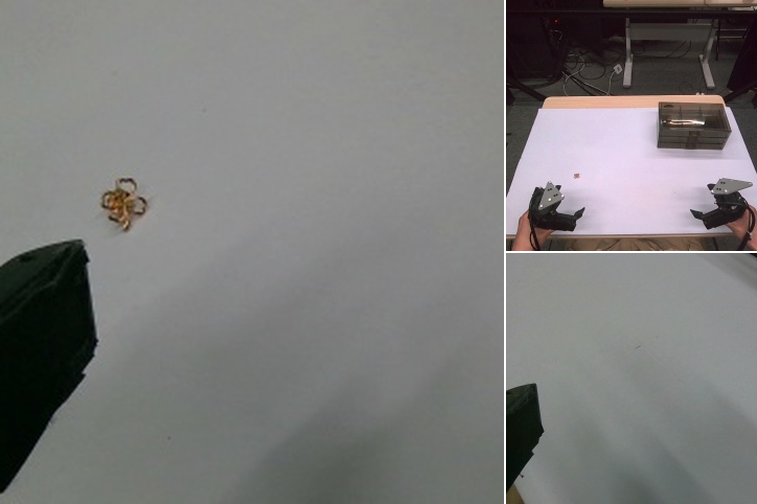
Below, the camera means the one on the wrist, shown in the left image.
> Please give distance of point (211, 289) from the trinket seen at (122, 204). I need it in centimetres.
5.9 cm
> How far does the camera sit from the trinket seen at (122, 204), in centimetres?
20.2 cm
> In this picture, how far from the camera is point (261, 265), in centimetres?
17.7 cm
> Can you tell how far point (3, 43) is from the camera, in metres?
0.281 m
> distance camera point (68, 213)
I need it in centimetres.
20.6 cm
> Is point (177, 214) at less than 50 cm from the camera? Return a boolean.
true
